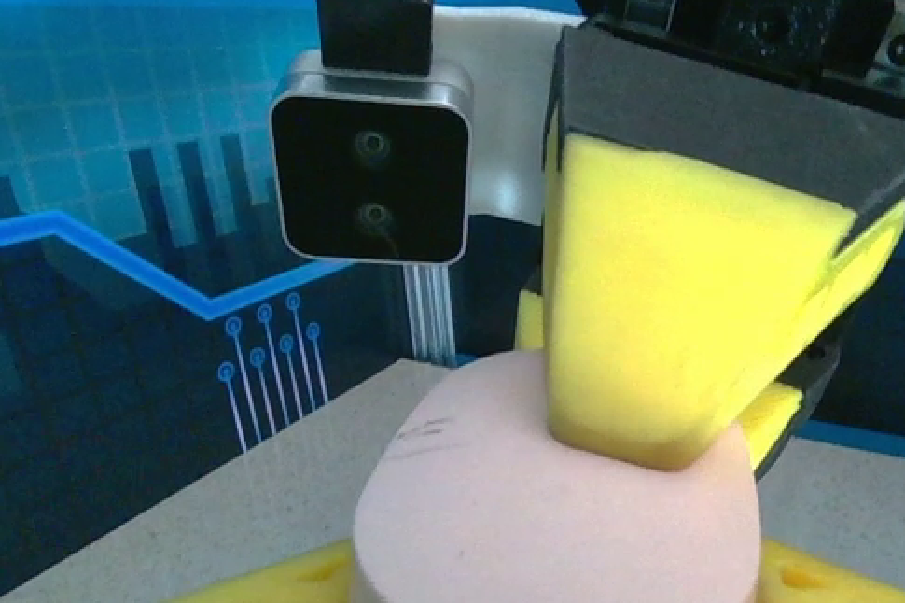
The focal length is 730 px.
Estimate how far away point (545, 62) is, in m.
0.154
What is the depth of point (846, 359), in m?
0.686
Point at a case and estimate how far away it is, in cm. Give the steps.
Pixel: (549, 560)
Endpoints: (355, 557), (760, 557)
Apparent size = 760 - 355 = 405 px
Real size: about 3.7 cm
Depth = focal length * real size / apparent size = 730 * 3.7 / 405 = 6.7 cm
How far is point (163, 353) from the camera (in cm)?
61.8
